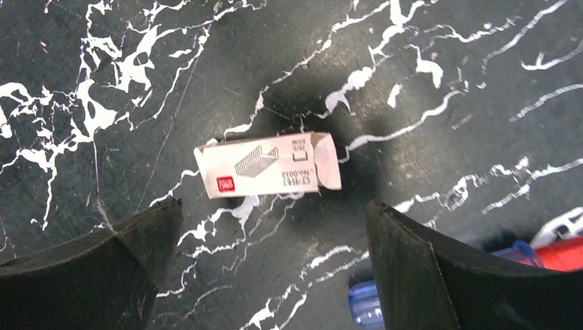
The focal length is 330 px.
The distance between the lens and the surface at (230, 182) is 0.16 meters.
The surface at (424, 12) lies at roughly 0.15 meters from the camera.
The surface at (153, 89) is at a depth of 0.18 meters.
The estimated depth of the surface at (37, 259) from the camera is 0.08 meters.
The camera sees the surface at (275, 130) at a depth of 0.17 meters.
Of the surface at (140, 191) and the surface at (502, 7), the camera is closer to the surface at (502, 7).
